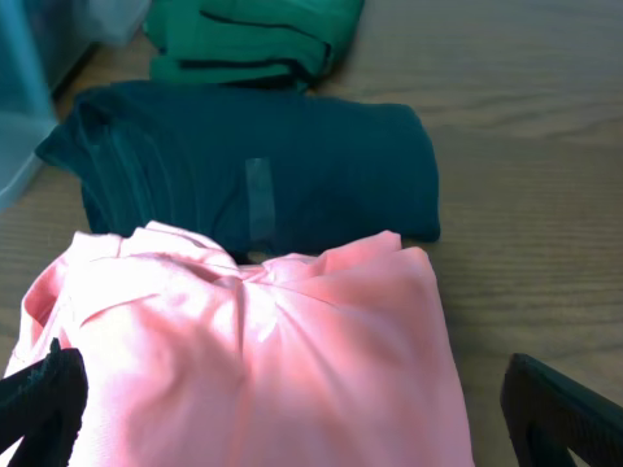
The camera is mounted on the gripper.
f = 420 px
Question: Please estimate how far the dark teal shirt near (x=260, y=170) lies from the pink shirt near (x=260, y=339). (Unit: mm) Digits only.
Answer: 93

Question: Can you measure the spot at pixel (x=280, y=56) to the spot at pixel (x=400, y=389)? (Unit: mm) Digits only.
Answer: 220

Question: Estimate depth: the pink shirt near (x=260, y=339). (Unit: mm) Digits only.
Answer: 164

